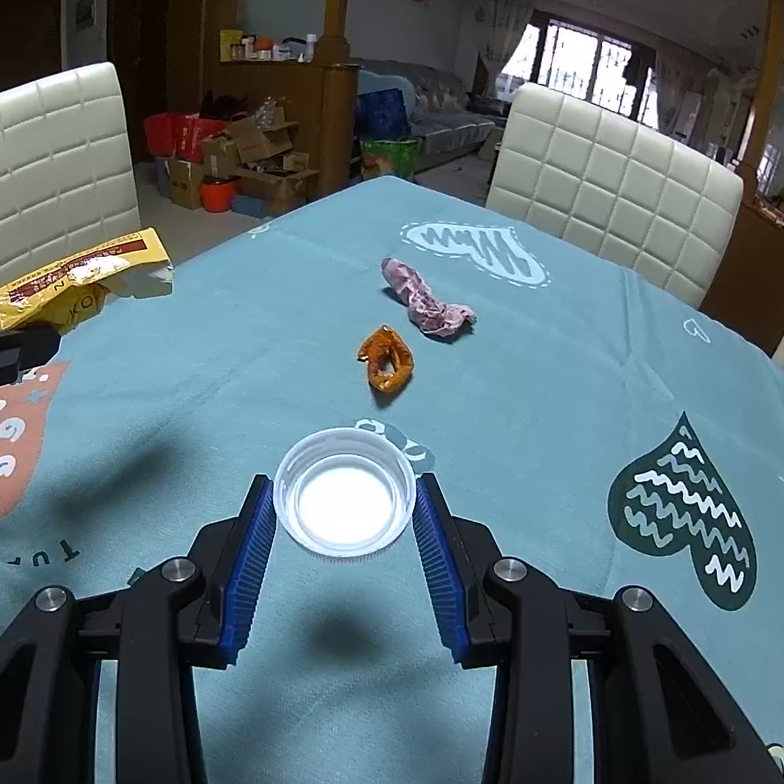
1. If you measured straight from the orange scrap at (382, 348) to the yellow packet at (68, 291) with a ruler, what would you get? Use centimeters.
It's about 19.3 cm.
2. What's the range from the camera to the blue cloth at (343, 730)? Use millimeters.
The blue cloth at (343, 730) sits about 134 mm away.
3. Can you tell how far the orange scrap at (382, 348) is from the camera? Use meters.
Estimated at 0.280 m.
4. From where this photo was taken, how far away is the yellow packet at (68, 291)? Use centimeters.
That's 13.3 cm.
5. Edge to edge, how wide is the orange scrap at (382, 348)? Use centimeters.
It measures about 3.3 cm.
